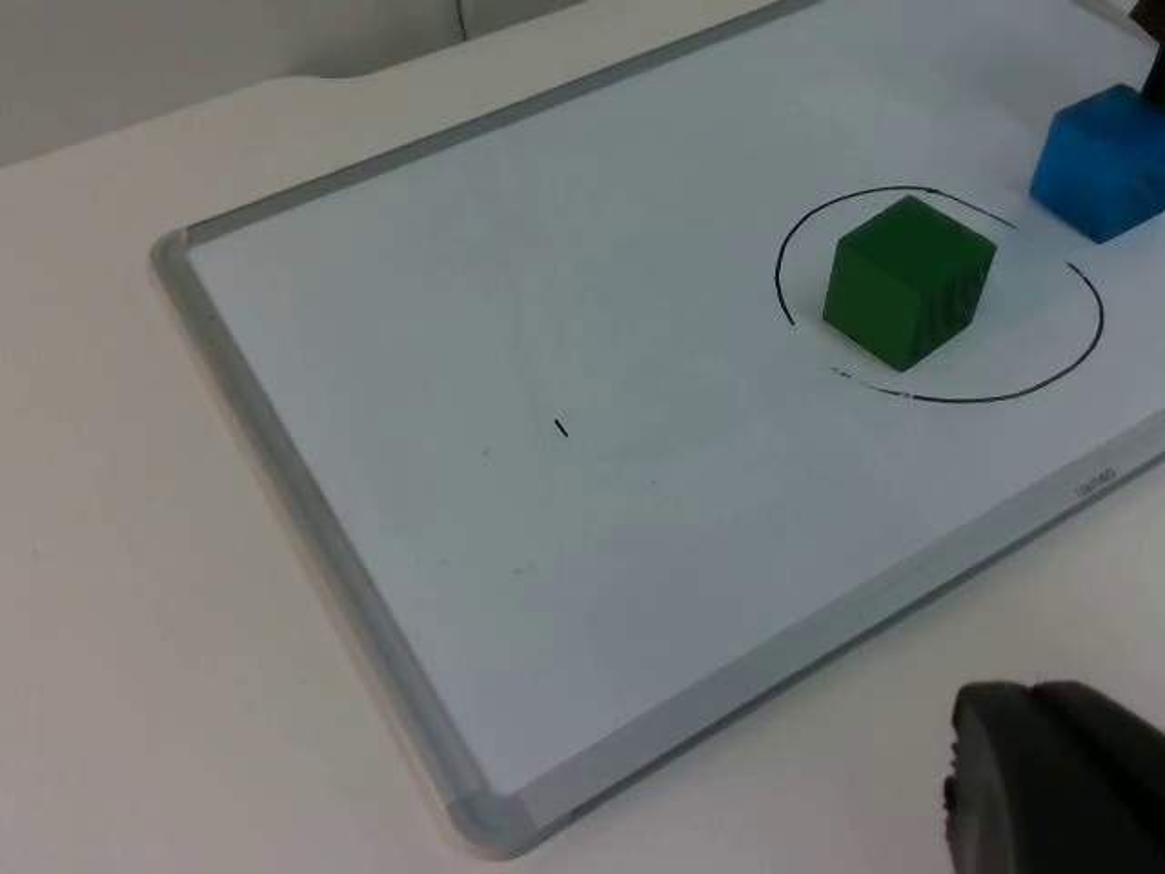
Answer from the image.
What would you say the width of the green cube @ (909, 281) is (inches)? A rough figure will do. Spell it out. three inches
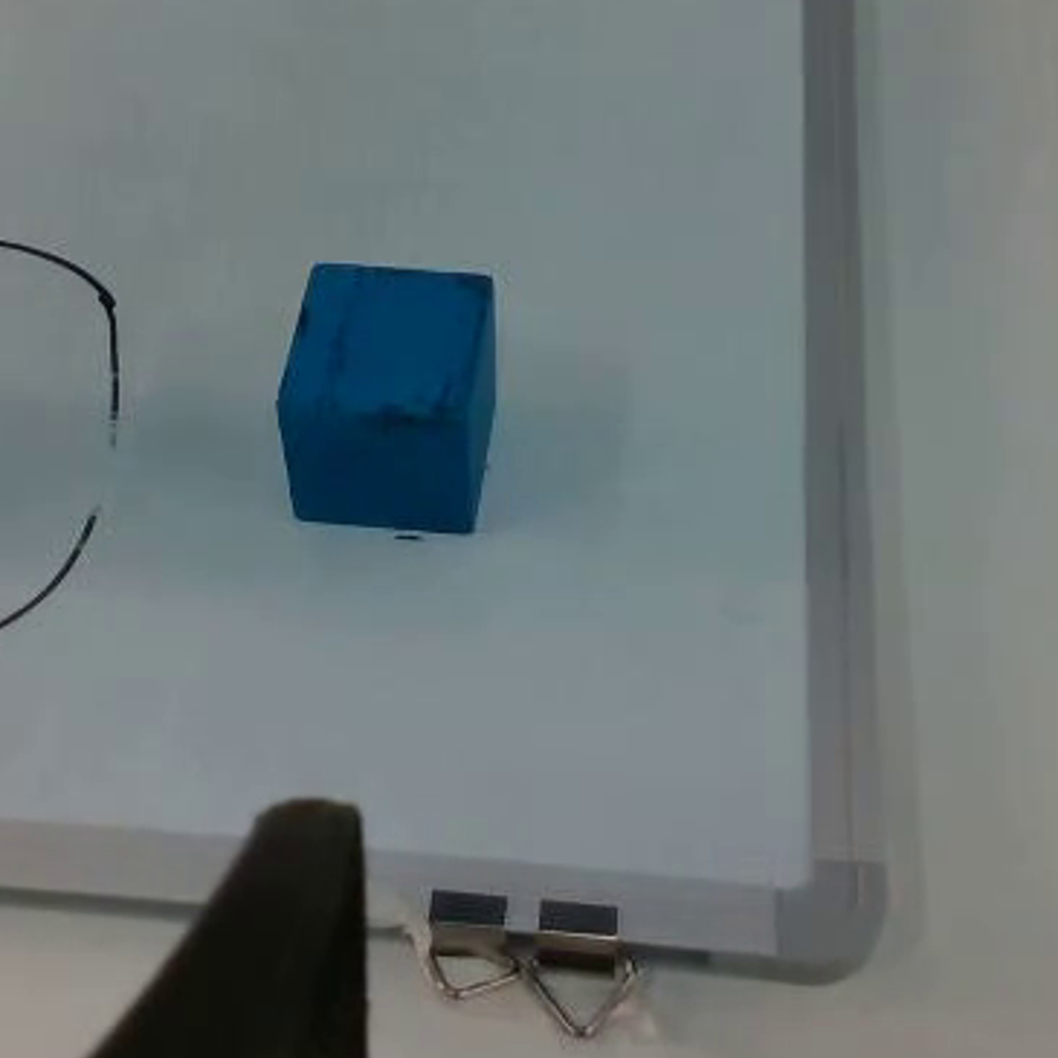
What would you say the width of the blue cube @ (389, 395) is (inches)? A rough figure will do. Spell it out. two inches
